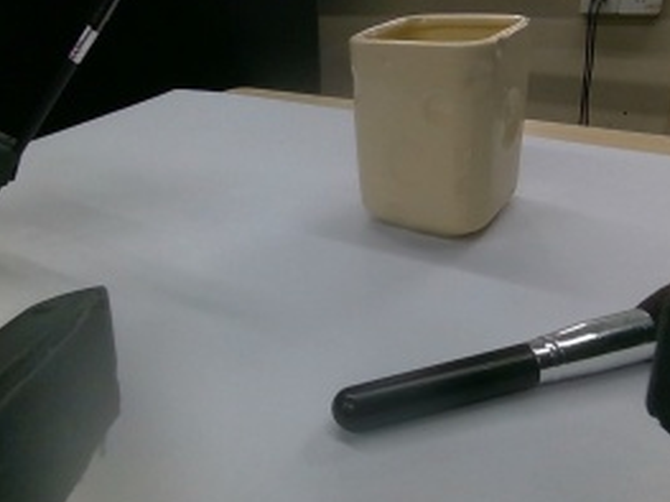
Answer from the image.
- Estimate the distance from the camera to point 444,301. In inches, please. Digits only.
= 11
- Give me the range from the camera to point 457,388. In inches, please. Digits only.
= 8
- If you measured from the camera, would point 477,115 or point 171,128 be closer?
= point 477,115
- How far from the camera would you say point 487,93 is? In inches, please. Digits only.
= 11
- Depth to point 24,11, please. In inches, please. Digits only.
= 41
- Guess how far point 439,500 is from the lens. In inches, please. Digits only.
= 7
